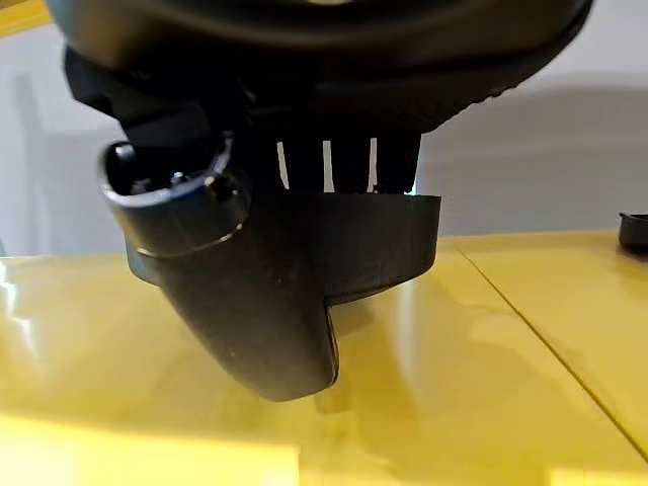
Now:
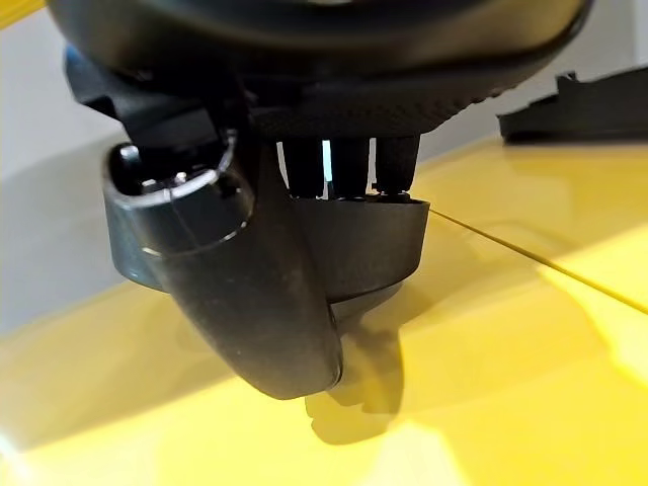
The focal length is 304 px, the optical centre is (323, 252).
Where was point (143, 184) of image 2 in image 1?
on the gripper
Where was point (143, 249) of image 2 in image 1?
on the gripper
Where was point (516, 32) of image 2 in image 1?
on the gripper
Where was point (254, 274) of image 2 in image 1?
on the gripper
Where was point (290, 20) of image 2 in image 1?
on the gripper
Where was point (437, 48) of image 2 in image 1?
on the gripper
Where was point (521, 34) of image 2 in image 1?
on the gripper
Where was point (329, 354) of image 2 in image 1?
on the gripper
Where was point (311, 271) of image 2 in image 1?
on the gripper
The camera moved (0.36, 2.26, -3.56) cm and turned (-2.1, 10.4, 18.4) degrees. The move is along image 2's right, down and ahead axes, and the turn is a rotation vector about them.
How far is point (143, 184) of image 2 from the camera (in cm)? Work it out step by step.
In image 1: it moves with the camera, so can't triangulate
Estimated depth ≈ 5.6 cm
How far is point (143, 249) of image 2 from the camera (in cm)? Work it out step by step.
In image 1: it moves with the camera, so can't triangulate
Estimated depth ≈ 5.5 cm
